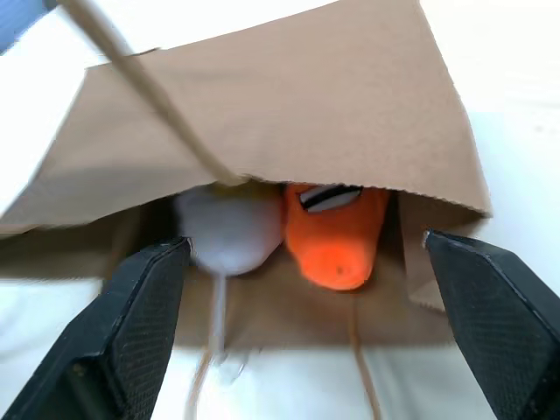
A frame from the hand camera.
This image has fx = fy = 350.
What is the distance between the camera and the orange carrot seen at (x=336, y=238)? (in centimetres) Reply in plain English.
From the viewpoint of this photo, the orange carrot seen at (x=336, y=238) is 17.1 cm away.
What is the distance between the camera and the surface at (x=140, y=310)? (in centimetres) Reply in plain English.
From the viewpoint of this photo, the surface at (x=140, y=310) is 6.7 cm away.
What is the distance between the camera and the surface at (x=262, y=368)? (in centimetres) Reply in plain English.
From the viewpoint of this photo, the surface at (x=262, y=368) is 18.8 cm away.
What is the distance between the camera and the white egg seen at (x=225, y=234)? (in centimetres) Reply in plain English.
From the viewpoint of this photo, the white egg seen at (x=225, y=234) is 18.3 cm away.
